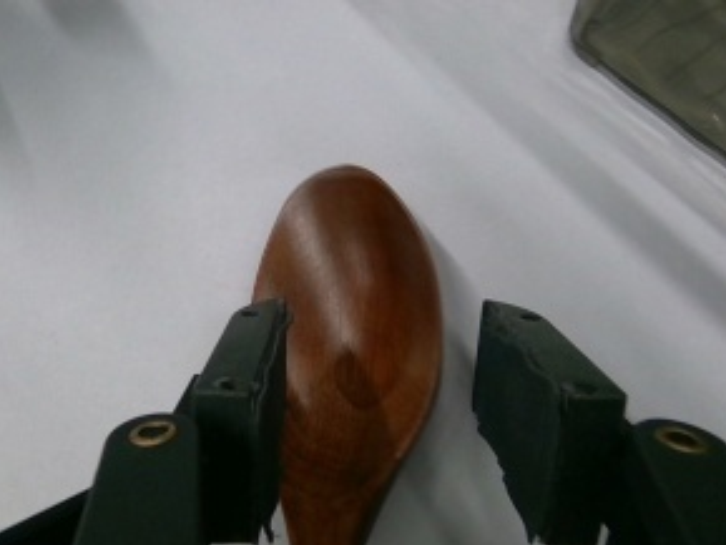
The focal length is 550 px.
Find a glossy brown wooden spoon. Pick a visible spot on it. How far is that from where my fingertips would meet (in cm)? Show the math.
Where the fingertips would meet: pixel (371, 333), depth ≈ 11.2 cm
Glossy brown wooden spoon: pixel (357, 365), depth ≈ 8.7 cm
Ahead = object depth − fingertip depth = 8.7 − 11.2 = -2.5 cm
Right of the fingertips ≈ -0.4 cm
Down from the fingertips ≈ 0.4 cm
Total distance = √(ahead² + right² + down²) = √((-2.5)² + (-0.4)² + 0.4²) = 2.6 cm
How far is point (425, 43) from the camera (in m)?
0.16
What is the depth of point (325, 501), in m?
0.09
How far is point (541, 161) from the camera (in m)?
0.13
